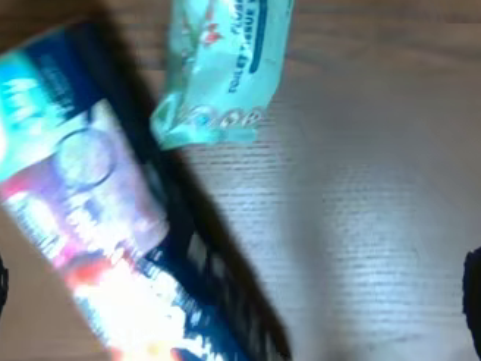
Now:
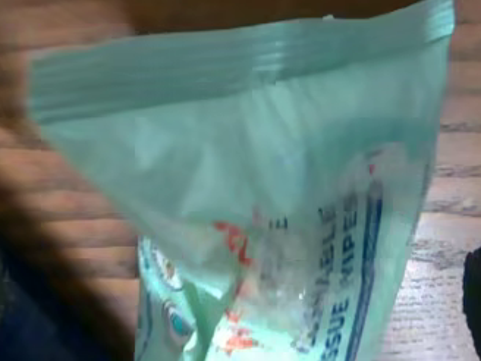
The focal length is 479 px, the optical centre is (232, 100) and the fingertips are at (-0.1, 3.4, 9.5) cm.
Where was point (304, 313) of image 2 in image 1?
[233, 4]
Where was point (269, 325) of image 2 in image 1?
[222, 18]
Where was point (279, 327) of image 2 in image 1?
[226, 18]
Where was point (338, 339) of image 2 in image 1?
[250, 29]
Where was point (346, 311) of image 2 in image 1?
[253, 16]
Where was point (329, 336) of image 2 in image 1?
[245, 25]
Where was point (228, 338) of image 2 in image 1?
[207, 34]
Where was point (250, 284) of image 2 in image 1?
out of view
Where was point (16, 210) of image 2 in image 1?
[109, 23]
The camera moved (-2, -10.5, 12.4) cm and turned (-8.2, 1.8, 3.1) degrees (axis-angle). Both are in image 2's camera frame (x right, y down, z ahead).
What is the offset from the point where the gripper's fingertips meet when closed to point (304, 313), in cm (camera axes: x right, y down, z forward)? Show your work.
Match in image 1: (233, 4)
Lens distortion: small
With the camera's turn undone = (233, 4) rotated by (8.2, -1.8, -3.1) degrees = (210, -69)
Disparity in y = -69 - 313 = -382 px
Pixels from centre = -69 - 100 = -169 px
Depth = (focal length * move down - pixels from centre * move ahead) / disparity = (479 * (-10.5) - (-169) * 12.4) / (-382) = (-5029.5 - (-2095.6)) / (-382) = -2933.9 / (-382) = 7.7 cm
Right of the camera = (x - centre x) * depth / focal length = (304 - 232) * 7.7 / 479 = 1.2 cm
Down from the camera = (y - centre y) * depth / focal length = (313 - 100) * 7.7 / 479 = 3.4 cm
Offset = (right, down, depth) - fingertips = (1.2, 3.4, 7.7) - (-0.1, 3.4, 9.5) = (1.3, 0.0, -1.8) cm
Would closing now pinch that exact spot? yes
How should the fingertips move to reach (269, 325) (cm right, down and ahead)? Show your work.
Match in image 1: (222, 18)
Lens distortion: small
With the camera's turn undone = (222, 18) rotated by (8.2, -1.8, -3.1) degrees = (200, -54)
Disparity in y = -54 - 325 = -379 px
Pixels from centre = -54 - 100 = -154 px
Depth = (focal length * move down - pixels from centre * move ahead) / disparity = (479 * (-10.5) - (-154) * 12.4) / (-379) = (-5029.5 - (-1909.6)) / (-379) = -3119.9 / (-379) = 8.2 cm
Right of the camera = (x - centre x) * depth / focal length = (269 - 232) * 8.2 / 479 = 0.6 cm
Down from the camera = (y - centre y) * depth / focal length = (325 - 100) * 8.2 / 479 = 3.9 cm
Offset = (right, down, depth) - fingertips = (0.6, 3.9, 8.2) - (-0.1, 3.4, 9.5) = (0.7, 0.5, -1.3) cm
Would closing now pinch that exact spot? yes
